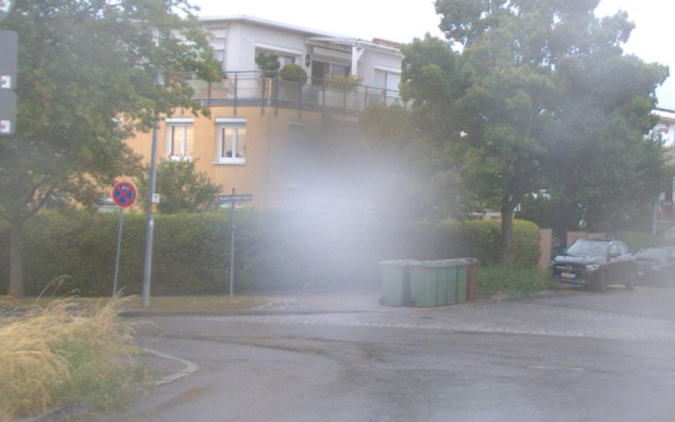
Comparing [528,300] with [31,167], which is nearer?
[31,167]

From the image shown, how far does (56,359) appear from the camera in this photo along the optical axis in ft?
30.1

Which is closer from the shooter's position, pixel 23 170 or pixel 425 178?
pixel 23 170

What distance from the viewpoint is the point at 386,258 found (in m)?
35.8

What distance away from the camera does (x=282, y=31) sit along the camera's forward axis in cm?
4521

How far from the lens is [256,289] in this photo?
35.3 metres

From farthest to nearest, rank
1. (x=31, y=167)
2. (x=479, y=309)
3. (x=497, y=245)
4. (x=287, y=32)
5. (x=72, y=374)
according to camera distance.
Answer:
(x=287, y=32) → (x=497, y=245) → (x=479, y=309) → (x=31, y=167) → (x=72, y=374)

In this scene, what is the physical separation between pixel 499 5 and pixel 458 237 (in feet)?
23.0

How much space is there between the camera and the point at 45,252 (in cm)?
3720

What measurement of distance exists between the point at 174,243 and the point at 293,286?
3.55 meters

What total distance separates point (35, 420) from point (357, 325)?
647 inches

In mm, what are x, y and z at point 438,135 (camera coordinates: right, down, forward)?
(2767, -1977, 34040)

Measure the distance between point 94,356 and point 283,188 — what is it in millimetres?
30872

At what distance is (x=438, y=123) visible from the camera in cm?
3315

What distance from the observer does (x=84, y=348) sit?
11.0 metres

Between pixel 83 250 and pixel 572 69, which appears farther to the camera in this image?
pixel 83 250

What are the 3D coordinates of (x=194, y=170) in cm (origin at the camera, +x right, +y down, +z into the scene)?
(-483, -133, 4323)

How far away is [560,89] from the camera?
33.5m

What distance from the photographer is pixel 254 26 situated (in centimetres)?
4387

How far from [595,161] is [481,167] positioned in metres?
4.35

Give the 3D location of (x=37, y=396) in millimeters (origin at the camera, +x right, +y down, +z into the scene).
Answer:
(-2269, 1345, 9728)

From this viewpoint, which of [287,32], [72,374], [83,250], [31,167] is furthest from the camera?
[287,32]

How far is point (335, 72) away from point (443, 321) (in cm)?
2277
